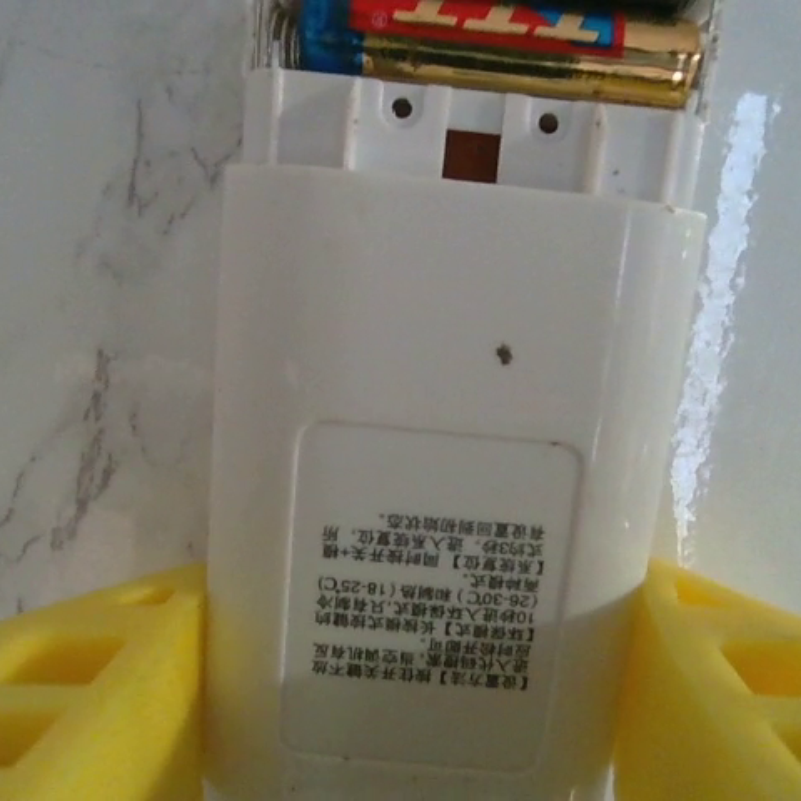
> In OpenGL-style texture coordinates with v = 0 at the bottom of the image, which has the smaller v, the batteries or the remote control?
the remote control
> If objects in the photo were listed from top to bottom, which of the remote control or the batteries would come later?
the remote control
